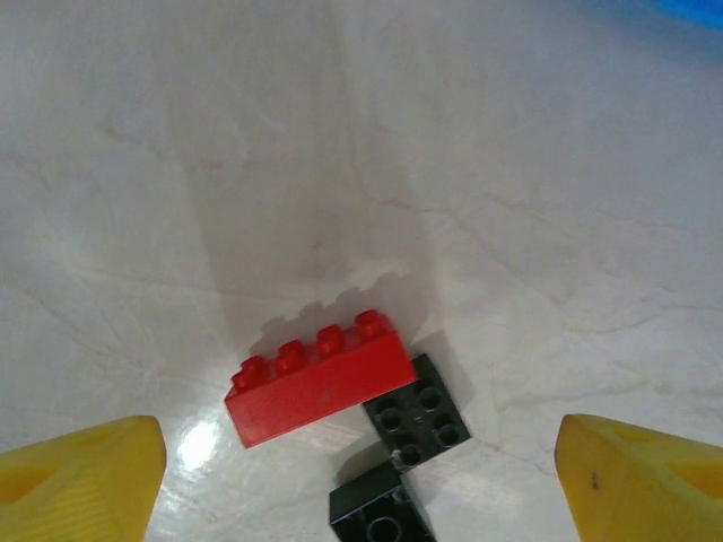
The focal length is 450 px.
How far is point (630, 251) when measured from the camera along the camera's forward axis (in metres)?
0.184

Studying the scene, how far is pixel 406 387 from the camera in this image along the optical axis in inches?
6.50

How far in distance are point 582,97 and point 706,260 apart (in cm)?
8.8

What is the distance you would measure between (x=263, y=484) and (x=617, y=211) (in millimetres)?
186

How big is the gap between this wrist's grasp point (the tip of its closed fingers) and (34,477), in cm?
5.7

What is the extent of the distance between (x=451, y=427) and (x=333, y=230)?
8.8 centimetres

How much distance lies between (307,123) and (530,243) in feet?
0.332

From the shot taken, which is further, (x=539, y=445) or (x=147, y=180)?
(x=539, y=445)

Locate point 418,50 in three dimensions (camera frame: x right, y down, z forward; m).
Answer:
(0.025, -0.086, 0.171)

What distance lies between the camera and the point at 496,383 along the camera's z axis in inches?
7.33

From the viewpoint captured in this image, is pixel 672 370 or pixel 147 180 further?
pixel 672 370

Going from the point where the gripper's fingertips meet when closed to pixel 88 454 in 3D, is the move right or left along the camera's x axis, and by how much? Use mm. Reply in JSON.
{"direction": "left", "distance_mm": 45}

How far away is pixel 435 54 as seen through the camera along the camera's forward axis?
0.562 feet

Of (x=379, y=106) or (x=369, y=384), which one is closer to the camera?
(x=369, y=384)

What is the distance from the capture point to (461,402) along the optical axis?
0.611 ft

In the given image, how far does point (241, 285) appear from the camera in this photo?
0.176 metres

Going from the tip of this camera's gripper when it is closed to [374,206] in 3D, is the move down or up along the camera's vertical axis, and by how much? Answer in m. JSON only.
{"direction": "up", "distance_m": 0.061}

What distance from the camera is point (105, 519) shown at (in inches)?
2.89

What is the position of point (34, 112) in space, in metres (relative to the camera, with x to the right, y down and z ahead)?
(-0.121, -0.060, 0.165)

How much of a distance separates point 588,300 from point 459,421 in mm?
75

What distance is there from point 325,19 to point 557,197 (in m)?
0.115

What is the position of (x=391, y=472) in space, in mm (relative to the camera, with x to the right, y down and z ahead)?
(14, 79, 173)

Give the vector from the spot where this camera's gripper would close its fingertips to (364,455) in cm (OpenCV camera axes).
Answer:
(0.3, 4.1, 9.2)

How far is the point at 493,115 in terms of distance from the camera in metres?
0.175

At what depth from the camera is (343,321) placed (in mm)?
180
